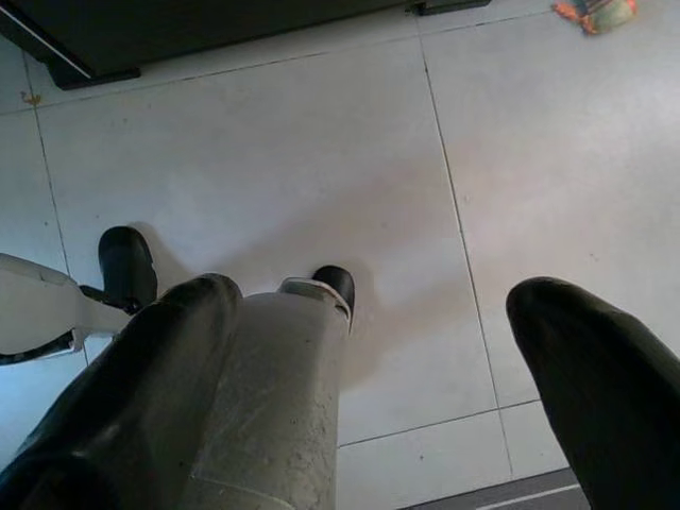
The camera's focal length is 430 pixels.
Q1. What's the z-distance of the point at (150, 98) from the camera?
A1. about 61.1 centimeters

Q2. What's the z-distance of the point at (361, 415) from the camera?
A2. about 63.5 centimeters

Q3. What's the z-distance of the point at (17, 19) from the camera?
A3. about 42.6 centimeters

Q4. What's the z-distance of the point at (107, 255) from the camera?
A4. about 59.6 centimeters

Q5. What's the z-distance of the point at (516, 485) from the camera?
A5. about 64.4 centimeters

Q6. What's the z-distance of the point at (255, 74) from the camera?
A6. about 61.4 centimeters

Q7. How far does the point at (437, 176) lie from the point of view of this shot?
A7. about 62.4 centimeters

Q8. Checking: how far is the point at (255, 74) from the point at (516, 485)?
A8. about 72.2 centimeters

